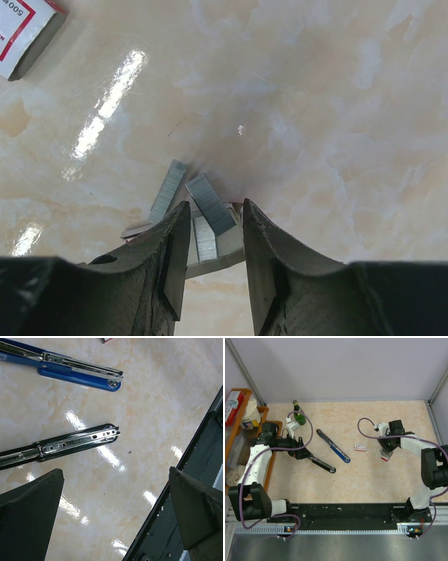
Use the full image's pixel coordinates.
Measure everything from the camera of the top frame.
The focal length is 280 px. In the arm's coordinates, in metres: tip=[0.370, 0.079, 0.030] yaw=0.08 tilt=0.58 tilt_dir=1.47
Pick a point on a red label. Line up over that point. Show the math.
Red label: at (25, 28)
Where the gripper would land: (217, 207)
Offset right in the image: about -0.080 m
Offset up in the image: about 0.086 m
Image right, in the arm's axes = (cos(yaw), sin(yaw)) = (cos(0.08), sin(0.08)) = (0.997, 0.080)
Image up, in the arm's axes = (-sin(yaw), cos(yaw)) = (-0.080, 0.997)
Move = offset right * image right + offset up * image up = -0.080 * (0.997, 0.080) + 0.086 * (-0.080, 0.997) = (-0.087, 0.079) m
Goal = tip + move = (0.370, 0.079) + (-0.087, 0.079) = (0.283, 0.158) m
Distance to move = sqrt((-0.087)^2 + 0.079^2) = 0.118 m
Lined up already (within 0.02 m)? 0.118 >= 0.02, so no
